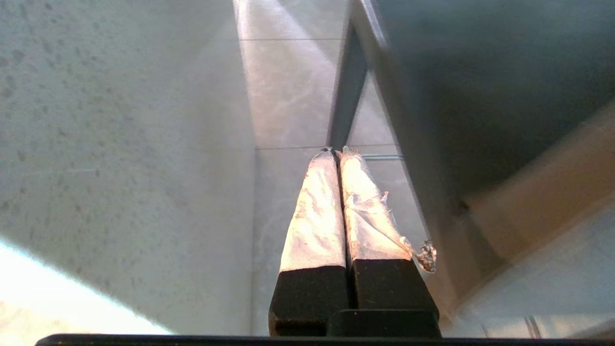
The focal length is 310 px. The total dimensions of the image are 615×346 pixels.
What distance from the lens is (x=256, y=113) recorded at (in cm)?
110.0

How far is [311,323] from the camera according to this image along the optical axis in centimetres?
6.9

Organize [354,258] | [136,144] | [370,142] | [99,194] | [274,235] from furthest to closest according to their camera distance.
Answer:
[370,142] → [274,235] → [136,144] → [99,194] → [354,258]

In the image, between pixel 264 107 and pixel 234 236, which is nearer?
pixel 234 236

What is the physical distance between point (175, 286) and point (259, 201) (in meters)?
0.639

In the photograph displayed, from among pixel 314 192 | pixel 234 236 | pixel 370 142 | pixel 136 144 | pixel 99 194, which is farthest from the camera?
pixel 370 142

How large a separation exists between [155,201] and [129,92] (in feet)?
0.245

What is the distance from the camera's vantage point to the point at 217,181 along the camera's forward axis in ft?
1.416

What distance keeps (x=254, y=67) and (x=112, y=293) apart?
1.223 m

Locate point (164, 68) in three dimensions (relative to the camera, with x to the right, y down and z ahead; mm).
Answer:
(-110, -84, 240)

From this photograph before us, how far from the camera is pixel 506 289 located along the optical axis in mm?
154

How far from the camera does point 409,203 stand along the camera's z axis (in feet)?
2.986

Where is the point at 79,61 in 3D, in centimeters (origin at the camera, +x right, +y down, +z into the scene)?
(-10.0, -5.1, 13.5)

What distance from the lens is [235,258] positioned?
542 millimetres

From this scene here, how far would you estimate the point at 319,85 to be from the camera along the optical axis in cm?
121.0

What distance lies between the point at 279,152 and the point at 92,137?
858mm

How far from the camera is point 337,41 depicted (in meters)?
1.391

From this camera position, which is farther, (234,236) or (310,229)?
(234,236)

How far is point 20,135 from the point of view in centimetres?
10.3

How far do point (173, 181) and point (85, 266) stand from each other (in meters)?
0.123

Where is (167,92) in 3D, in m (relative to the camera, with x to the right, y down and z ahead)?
(-0.110, -0.067, 0.246)
